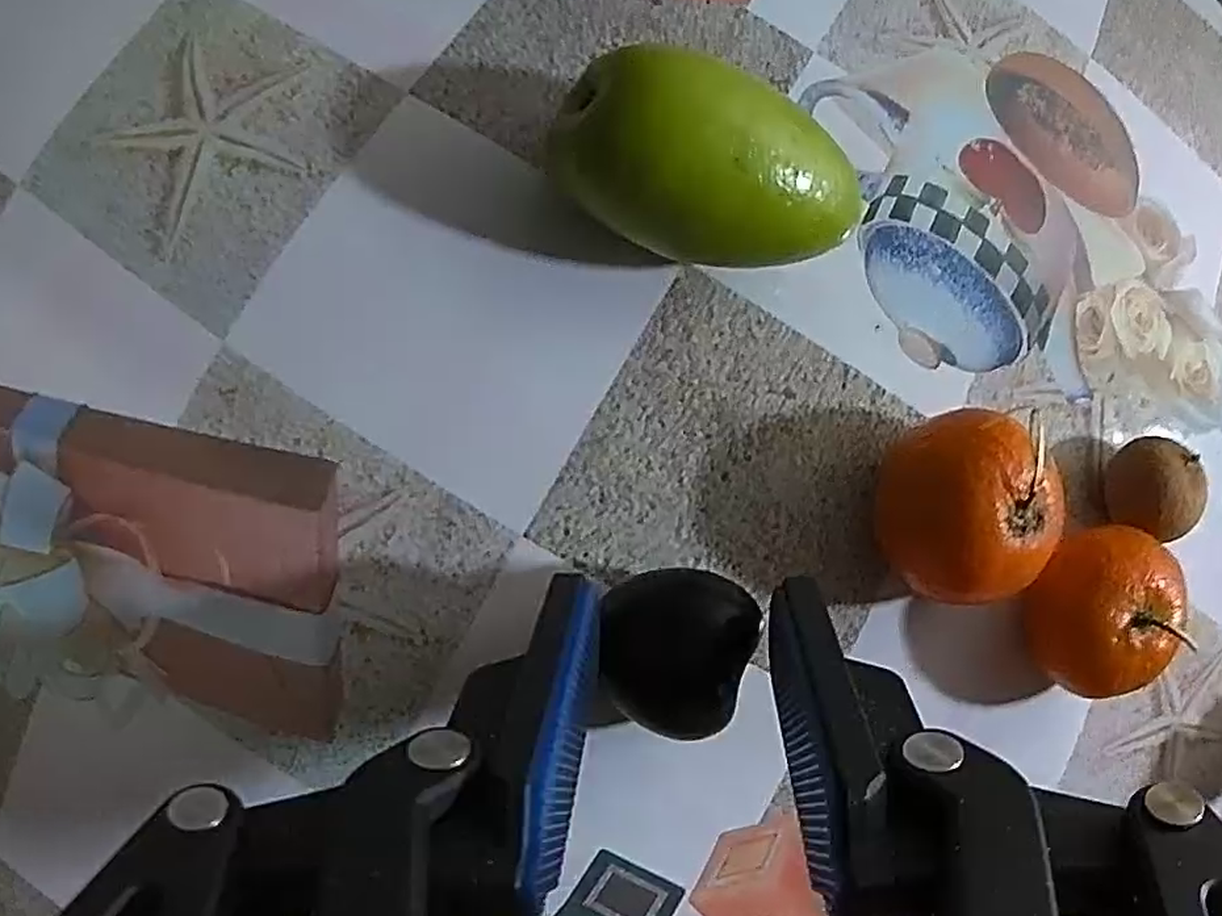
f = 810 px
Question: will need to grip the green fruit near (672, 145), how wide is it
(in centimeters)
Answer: Somewhere near 3.5 cm.

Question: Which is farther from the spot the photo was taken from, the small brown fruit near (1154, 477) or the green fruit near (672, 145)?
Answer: That would be the small brown fruit.

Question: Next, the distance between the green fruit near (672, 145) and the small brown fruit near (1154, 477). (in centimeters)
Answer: About 12.5 cm.

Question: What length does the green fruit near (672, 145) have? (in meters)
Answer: About 0.054 m, I think.

